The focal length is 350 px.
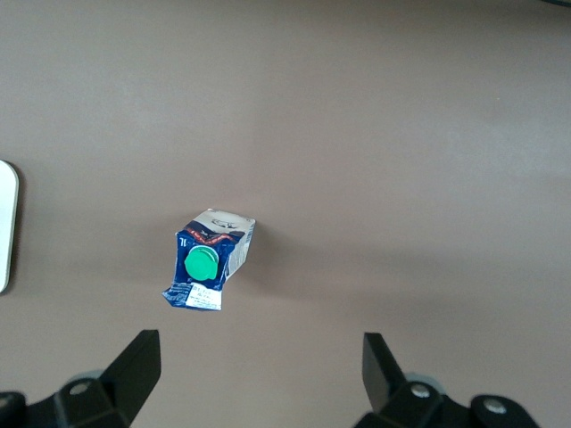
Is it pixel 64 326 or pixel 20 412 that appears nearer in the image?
pixel 20 412

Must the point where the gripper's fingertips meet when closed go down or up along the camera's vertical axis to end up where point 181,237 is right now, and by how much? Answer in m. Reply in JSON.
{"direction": "up", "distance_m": 0.037}

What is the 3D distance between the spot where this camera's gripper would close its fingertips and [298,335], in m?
0.425

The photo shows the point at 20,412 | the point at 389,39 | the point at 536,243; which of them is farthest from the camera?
the point at 536,243

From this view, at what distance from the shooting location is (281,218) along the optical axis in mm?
538

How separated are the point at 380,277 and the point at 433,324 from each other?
0.394ft

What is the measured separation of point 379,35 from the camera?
19.72 inches

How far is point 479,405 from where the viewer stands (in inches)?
3.82

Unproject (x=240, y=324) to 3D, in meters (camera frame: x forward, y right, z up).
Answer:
(0.562, -0.077, -0.177)

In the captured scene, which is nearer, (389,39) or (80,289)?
(389,39)

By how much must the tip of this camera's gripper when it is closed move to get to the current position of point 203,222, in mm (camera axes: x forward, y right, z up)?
(276, -96, 51)

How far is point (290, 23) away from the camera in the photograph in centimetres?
49.8

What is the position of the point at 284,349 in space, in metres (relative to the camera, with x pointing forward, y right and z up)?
(0.568, -0.006, -0.221)

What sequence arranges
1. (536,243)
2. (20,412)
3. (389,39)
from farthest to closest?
(536,243)
(389,39)
(20,412)

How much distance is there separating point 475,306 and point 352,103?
38.1 cm

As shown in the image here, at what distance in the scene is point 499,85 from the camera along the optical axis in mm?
512

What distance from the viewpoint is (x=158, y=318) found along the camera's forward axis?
1.836 feet

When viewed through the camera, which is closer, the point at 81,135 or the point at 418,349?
the point at 81,135

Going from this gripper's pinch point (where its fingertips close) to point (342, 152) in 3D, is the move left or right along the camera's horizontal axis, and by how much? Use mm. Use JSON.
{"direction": "right", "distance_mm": 93}

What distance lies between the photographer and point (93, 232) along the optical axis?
53.9cm

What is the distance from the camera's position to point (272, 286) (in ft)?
1.814

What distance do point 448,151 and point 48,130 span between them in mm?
608

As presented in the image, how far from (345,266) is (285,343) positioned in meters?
0.163

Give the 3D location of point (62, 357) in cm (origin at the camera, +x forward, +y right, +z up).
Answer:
(56.8, -37.3, -23.6)

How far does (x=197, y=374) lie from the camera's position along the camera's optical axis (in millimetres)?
574

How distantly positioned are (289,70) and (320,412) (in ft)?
1.828

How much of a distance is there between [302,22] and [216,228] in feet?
1.063
